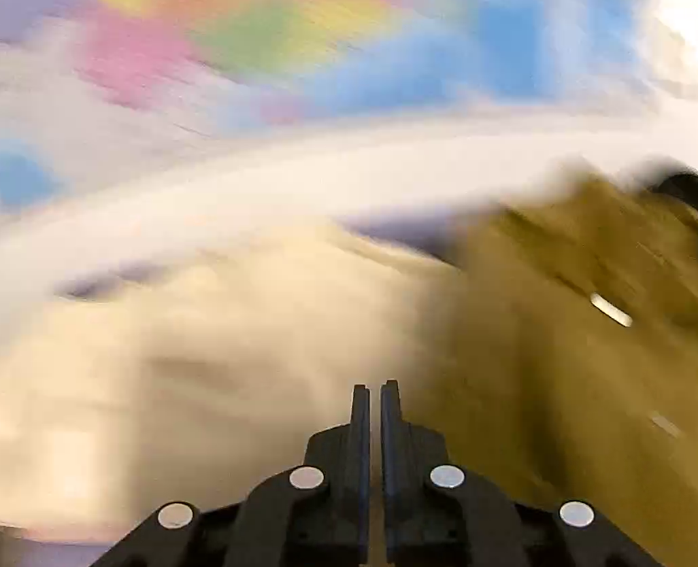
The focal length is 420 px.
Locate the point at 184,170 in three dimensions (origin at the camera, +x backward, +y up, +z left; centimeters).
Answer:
(-34.2, 10.0, 14.6)

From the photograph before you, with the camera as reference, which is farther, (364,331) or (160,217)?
(160,217)

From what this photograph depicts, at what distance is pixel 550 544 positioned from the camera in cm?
5.8

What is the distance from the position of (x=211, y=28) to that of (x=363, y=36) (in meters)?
0.123

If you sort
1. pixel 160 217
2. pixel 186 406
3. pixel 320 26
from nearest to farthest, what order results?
pixel 186 406 < pixel 320 26 < pixel 160 217

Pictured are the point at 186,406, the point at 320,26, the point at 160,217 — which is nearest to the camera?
the point at 186,406

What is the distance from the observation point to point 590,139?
380 millimetres

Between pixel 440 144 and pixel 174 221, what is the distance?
256mm

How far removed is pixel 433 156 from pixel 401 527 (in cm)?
35.2

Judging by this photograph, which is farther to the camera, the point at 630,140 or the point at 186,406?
the point at 630,140

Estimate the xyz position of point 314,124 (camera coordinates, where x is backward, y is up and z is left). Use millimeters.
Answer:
(-338, 135, 30)

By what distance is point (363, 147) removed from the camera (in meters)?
0.357

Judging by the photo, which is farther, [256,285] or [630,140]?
[630,140]

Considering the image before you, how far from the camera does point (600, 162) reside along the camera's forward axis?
0.397m

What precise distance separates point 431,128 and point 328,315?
197 mm

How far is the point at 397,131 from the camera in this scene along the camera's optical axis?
35.2 cm

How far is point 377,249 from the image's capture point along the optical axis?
0.356 metres

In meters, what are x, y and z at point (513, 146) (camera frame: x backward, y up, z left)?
(-0.376, 0.137, -0.162)

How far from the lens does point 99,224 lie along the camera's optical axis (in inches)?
13.83

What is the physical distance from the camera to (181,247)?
0.379 metres

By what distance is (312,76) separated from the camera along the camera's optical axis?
1.030 ft

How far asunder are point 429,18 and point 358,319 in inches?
10.02

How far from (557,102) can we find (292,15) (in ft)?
0.866
